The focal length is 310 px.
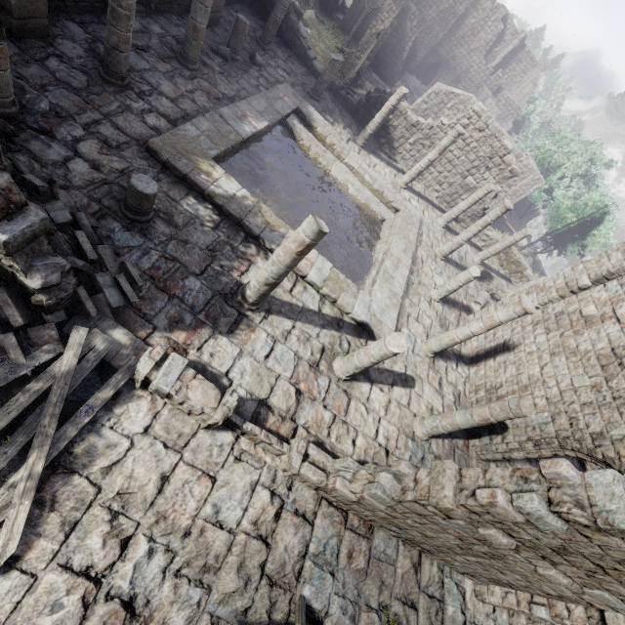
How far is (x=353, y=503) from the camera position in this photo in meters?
6.96

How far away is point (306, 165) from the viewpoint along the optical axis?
45.7 ft

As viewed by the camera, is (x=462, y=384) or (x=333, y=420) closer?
(x=333, y=420)

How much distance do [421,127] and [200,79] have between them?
12.9 meters

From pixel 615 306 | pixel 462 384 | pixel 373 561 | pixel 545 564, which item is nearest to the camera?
pixel 545 564

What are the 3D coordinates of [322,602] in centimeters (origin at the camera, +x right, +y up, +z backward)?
(21, -587, -634)

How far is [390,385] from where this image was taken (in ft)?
33.8

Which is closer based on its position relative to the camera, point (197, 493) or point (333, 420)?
point (197, 493)

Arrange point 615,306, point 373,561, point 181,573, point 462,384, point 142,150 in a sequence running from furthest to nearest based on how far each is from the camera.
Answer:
1. point 462,384
2. point 615,306
3. point 142,150
4. point 373,561
5. point 181,573

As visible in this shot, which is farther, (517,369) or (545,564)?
(517,369)

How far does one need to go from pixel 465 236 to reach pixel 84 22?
55.0 feet

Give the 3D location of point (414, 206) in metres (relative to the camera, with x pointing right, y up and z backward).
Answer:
(5.95, 6.18, -18.22)

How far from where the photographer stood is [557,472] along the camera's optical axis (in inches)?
178

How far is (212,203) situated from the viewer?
926 cm

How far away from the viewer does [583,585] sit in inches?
232

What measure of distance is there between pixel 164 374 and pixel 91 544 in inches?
106

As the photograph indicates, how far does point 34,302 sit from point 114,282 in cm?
154

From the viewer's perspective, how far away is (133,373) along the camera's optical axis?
5.93 metres

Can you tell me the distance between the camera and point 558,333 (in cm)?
1159

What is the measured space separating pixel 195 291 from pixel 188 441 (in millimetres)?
3431

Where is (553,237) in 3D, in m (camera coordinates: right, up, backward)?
(25.64, 7.96, -33.28)

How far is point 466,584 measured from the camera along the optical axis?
8.39 m

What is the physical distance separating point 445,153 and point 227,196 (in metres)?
15.7
